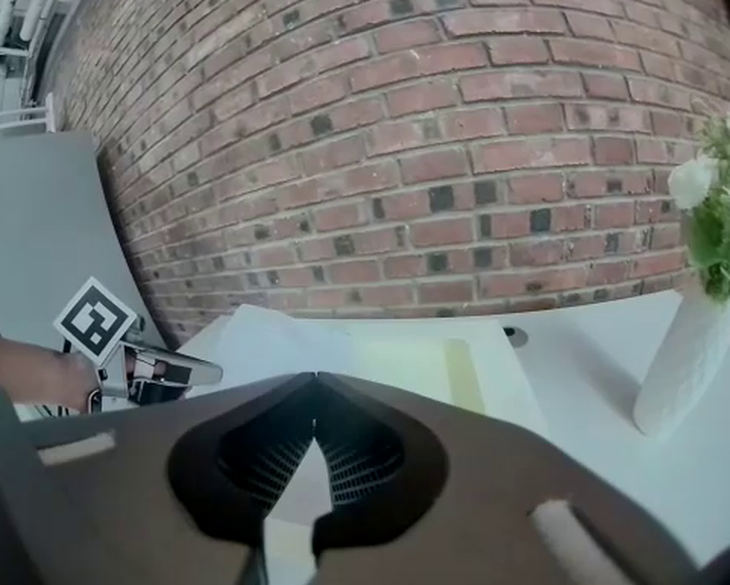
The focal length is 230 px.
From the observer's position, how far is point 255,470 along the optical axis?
62mm

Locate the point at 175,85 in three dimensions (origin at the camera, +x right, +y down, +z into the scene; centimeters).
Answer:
(-44.7, -51.1, 30.8)

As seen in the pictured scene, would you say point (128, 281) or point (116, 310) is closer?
point (116, 310)

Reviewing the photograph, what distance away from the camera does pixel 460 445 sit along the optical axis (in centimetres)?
5.6

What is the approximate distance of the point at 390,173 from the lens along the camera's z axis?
14.70 inches

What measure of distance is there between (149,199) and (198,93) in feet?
1.234

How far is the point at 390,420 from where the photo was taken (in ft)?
0.229

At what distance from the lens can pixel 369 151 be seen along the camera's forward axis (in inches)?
14.13

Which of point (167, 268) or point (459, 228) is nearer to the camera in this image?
point (459, 228)

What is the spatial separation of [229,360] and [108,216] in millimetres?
784

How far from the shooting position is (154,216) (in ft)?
1.655

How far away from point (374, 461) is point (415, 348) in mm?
319

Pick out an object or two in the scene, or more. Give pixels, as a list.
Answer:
- vase [692, 341]

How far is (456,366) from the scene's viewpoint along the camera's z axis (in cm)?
32.8

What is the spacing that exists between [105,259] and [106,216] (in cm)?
15.2

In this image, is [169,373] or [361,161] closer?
[169,373]

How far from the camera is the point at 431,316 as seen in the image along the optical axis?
49.5 cm

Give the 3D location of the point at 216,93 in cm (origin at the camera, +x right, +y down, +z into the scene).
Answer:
(-30.6, -43.3, 32.2)
